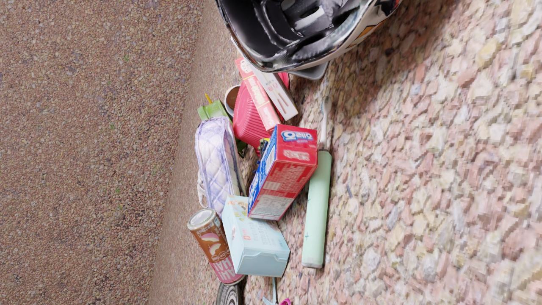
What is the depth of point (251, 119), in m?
0.745
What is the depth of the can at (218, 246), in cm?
72.3
